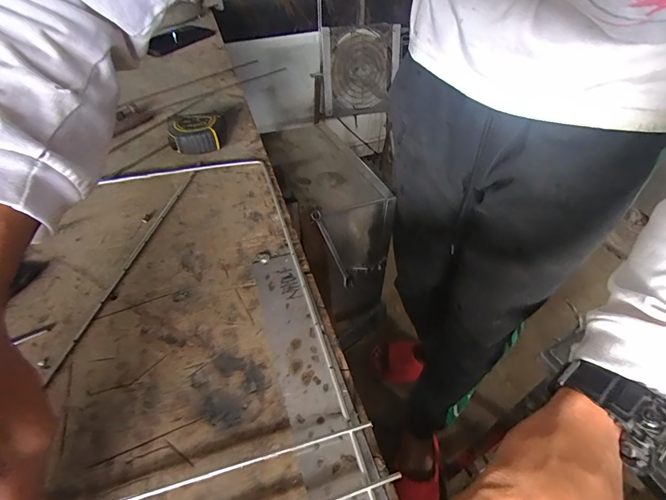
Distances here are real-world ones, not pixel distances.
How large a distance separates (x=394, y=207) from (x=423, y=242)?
3.24 inches

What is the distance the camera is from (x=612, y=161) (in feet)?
1.287

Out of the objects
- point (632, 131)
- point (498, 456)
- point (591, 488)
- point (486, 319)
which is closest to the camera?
point (591, 488)

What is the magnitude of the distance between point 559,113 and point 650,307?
280 millimetres

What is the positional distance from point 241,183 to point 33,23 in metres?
0.250

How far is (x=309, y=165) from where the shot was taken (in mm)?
696

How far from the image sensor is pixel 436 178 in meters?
0.532

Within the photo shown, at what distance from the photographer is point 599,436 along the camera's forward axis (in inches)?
8.20

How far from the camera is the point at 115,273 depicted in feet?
1.145

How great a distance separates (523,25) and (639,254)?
0.835ft

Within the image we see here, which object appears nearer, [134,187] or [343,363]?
[343,363]

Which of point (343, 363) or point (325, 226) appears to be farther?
point (325, 226)

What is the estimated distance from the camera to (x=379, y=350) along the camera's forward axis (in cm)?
108.2

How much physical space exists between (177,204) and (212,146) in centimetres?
10.5

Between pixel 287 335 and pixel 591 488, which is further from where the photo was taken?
pixel 287 335

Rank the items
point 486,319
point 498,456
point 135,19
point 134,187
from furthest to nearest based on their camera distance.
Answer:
point 486,319, point 134,187, point 135,19, point 498,456

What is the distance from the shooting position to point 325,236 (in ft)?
1.904

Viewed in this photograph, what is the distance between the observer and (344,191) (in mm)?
626

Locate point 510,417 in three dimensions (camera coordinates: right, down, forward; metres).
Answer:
(0.269, 0.255, 0.556)

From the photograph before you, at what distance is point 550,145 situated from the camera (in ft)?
1.368

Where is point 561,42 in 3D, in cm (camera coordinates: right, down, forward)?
(22.7, -20.6, 36.3)

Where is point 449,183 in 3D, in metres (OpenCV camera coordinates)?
(0.167, -0.095, 0.525)

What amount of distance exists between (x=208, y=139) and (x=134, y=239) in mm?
168
